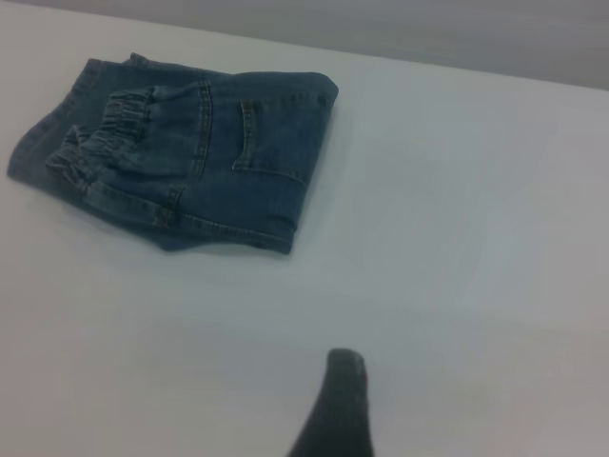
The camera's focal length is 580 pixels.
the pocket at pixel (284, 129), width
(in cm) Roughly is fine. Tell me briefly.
8cm or so.

